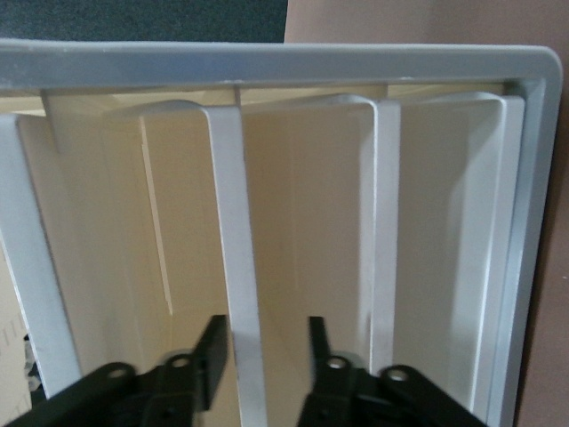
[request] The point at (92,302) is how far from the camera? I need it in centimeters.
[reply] 13.9
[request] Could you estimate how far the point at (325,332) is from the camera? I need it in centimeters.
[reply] 14.5
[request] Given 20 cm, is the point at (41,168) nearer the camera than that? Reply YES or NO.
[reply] YES.
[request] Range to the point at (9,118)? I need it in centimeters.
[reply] 9.9
